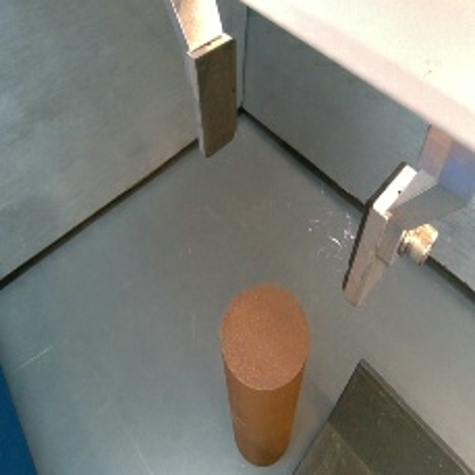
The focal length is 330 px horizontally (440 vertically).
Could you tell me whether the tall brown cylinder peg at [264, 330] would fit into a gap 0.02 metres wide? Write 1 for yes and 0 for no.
0
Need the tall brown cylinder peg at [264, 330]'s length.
3.8 inches
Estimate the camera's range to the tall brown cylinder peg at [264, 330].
5.8 inches
